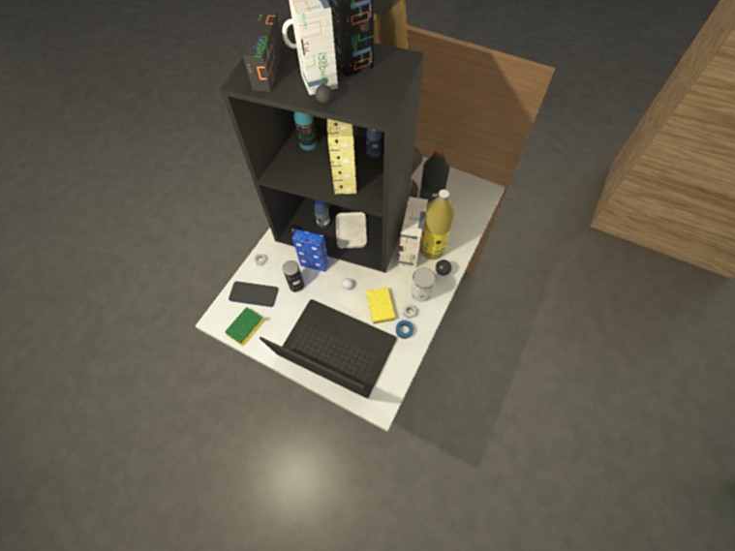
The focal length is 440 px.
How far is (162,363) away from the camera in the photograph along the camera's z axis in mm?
2127

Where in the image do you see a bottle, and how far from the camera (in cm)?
(434,175), 145.1 cm

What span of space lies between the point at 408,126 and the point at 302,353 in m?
0.75

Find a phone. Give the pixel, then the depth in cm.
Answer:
[253,293], 150.9 cm

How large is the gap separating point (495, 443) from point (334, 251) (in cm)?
111.2

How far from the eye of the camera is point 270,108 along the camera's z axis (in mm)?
1277

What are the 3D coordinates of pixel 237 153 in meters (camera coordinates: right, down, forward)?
(-0.812, -0.763, 2.772)

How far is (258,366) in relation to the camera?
2.11m

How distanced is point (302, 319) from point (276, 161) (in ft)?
1.66

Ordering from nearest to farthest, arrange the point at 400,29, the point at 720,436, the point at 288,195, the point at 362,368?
1. the point at 400,29
2. the point at 362,368
3. the point at 288,195
4. the point at 720,436

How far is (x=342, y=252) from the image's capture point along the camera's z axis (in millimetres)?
1575

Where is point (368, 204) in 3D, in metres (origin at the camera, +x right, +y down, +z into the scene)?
(0.002, -0.203, 1.274)

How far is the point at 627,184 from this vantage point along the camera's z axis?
7.012 ft

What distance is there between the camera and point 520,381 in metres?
2.06

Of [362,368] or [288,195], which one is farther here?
[288,195]

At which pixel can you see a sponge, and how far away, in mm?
(381,305), 1460 mm

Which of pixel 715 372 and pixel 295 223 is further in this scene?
pixel 715 372

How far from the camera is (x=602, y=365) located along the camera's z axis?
2.09 m

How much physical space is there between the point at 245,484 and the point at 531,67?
1.88 meters

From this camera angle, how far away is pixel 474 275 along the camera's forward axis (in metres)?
2.33

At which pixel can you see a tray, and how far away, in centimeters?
(351,229), 161.6 centimeters
